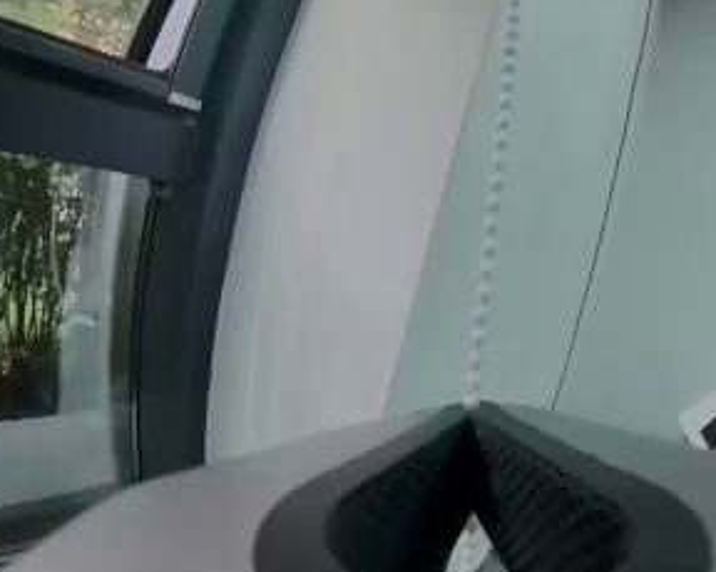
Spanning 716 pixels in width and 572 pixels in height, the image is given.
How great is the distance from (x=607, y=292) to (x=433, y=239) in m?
1.495

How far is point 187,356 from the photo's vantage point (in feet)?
1.340

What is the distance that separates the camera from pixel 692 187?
1.102 metres

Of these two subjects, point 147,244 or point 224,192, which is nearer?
point 224,192

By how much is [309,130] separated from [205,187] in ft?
0.405

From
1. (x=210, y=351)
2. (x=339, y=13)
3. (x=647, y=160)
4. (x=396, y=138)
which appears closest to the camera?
(x=396, y=138)

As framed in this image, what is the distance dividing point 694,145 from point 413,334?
5.521ft

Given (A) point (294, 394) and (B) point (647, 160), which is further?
(B) point (647, 160)

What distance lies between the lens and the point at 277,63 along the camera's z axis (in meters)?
0.345

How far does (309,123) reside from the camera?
31.1cm

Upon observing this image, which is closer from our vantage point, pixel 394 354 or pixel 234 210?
pixel 394 354

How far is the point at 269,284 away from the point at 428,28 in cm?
25.0

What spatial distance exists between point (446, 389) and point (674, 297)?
4.866 feet

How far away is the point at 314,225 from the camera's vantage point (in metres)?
0.306

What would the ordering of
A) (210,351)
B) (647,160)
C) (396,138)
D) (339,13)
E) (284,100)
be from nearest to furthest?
(396,138) < (339,13) < (284,100) < (210,351) < (647,160)

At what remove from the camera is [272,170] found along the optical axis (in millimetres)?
346

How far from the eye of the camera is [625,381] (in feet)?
4.215

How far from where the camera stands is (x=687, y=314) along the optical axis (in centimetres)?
114.9

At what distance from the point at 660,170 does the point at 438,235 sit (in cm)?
158.4

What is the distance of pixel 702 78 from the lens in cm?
100.8

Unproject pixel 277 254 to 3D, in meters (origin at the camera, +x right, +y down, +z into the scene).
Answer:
(-0.071, -0.026, 0.341)

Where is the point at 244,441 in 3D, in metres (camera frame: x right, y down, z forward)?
(-0.121, 0.161, 0.398)

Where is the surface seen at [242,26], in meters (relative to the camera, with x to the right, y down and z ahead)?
(-0.127, -0.244, 0.324)
